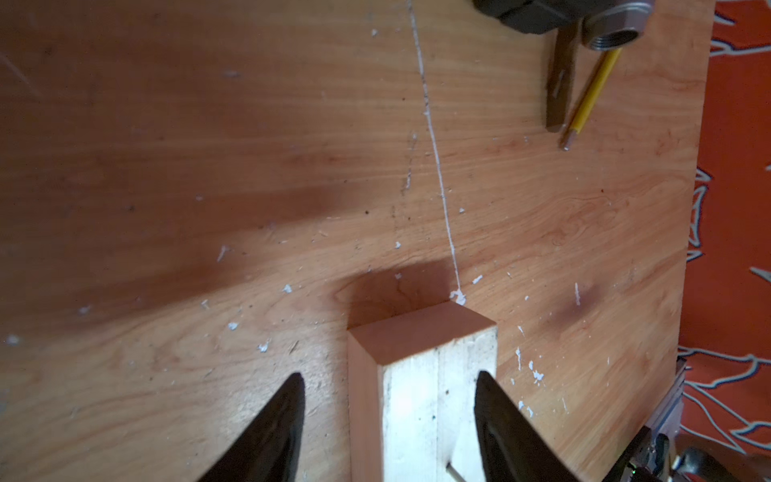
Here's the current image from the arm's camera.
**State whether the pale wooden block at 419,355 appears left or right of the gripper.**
right

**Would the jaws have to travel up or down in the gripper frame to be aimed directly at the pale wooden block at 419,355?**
down

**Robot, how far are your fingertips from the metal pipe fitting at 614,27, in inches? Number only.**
11.5

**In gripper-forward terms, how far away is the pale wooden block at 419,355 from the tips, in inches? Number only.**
1.2

